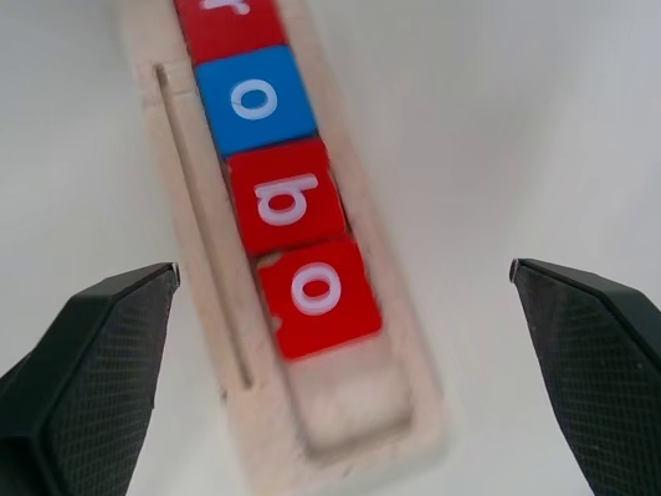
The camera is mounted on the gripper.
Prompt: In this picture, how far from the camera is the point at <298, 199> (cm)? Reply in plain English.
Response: Approximately 13.7 centimetres.

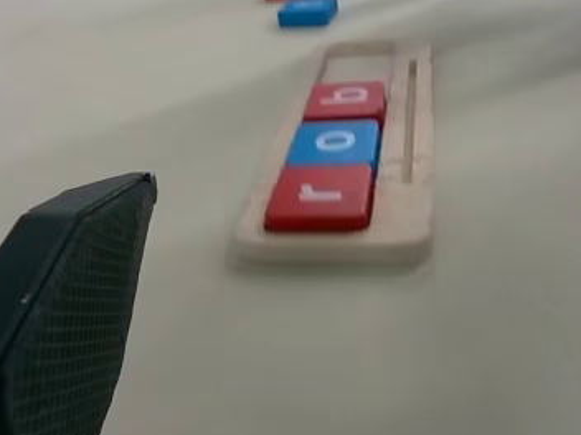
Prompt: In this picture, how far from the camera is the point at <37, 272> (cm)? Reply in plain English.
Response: Approximately 6.9 centimetres.

